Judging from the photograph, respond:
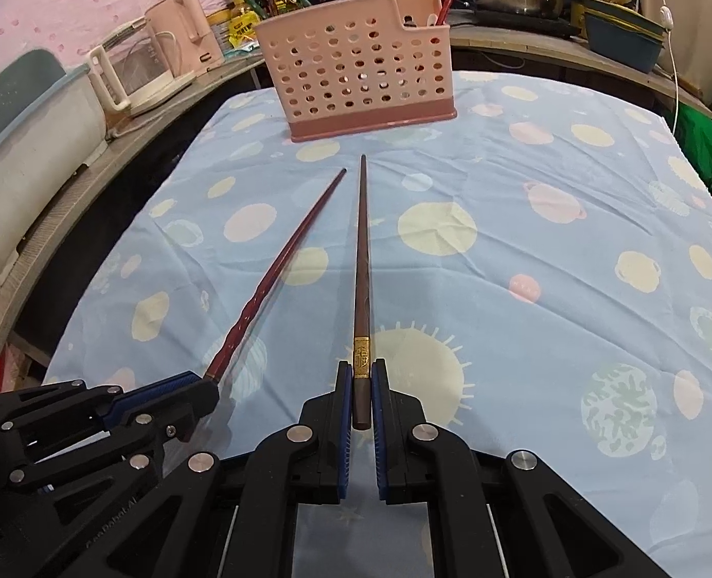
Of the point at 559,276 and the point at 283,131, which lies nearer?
the point at 559,276

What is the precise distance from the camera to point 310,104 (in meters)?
0.287

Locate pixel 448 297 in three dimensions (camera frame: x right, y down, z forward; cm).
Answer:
(5.1, 0.5, 17.1)

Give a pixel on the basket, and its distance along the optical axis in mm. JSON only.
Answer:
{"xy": [361, 72], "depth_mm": 255}

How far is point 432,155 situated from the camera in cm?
25.3

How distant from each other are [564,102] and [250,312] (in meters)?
0.434

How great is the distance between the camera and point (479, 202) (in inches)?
8.23

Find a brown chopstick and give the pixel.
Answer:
(361, 255)

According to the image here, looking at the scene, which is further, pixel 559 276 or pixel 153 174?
pixel 153 174

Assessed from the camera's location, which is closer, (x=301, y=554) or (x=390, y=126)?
(x=301, y=554)

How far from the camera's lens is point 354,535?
0.361 feet

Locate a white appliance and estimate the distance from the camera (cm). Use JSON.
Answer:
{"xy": [139, 75], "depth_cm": 42.9}

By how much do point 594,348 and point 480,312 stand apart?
7.0 centimetres

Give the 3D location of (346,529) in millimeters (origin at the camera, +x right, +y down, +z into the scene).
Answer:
(-5, 107, 112)

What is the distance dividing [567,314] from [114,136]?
709 mm

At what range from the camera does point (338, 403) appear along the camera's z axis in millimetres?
92

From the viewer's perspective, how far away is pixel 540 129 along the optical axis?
0.256 m

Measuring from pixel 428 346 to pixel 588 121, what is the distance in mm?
342

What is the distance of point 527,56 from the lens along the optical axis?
45.5 cm

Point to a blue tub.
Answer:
[622,35]

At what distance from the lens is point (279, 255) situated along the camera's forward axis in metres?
0.216
